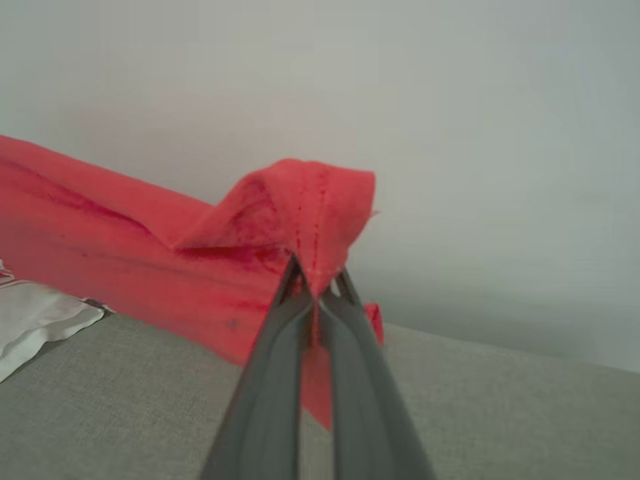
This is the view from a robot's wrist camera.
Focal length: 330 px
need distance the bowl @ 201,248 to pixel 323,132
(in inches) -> not visible
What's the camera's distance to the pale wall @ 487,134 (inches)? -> 11 inches
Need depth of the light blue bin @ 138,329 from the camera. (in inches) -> not found
